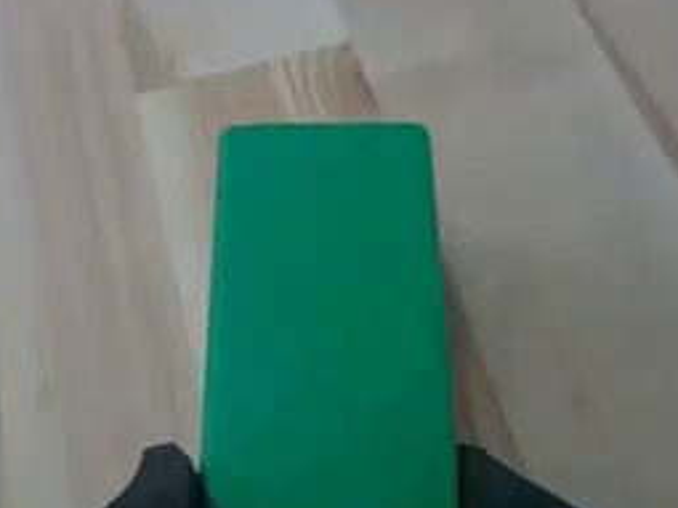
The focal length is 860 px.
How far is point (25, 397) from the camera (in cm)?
14.0
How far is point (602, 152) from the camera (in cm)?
14.9
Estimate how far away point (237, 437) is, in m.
0.100
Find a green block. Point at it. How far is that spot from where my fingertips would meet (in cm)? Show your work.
Where the fingertips would meet: at (319, 497), depth ≈ 11.0 cm
Green block: at (328, 434), depth ≈ 9.9 cm
Ahead = object depth - fingertip depth = 9.9 - 11.0 = -1.1 cm
Right of the fingertips ≈ 0.0 cm
Down from the fingertips ≈ -0.9 cm
Straight-line distance = sqrt(ahead^2 + right^2 + down^2) = sqrt((-1.1)^2 + 0.0^2 + (-0.9)^2) = 1.4 cm
